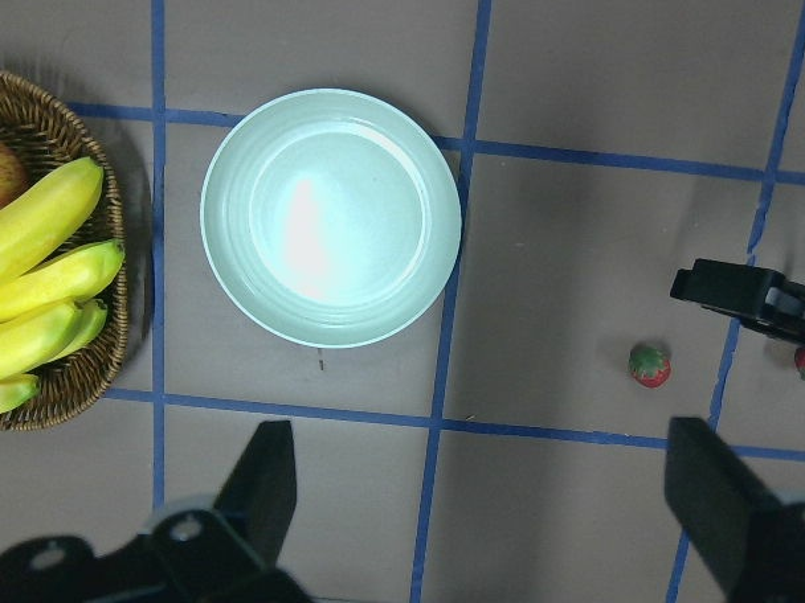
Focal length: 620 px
If the plate seen at (331,220) is moved to line up with the still gripper, must that move be to the right? Answer in JSON.
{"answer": true}

Using the wrist camera's axes, express the position of the strawberry seen at (649,361) relative to the plate seen at (331,220) as left/right, up/down and forward/back distances. [centimeters] A rough figure will do. Positive means left and up and forward. Answer in JSON.
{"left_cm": -25, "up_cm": -11, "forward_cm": 1}

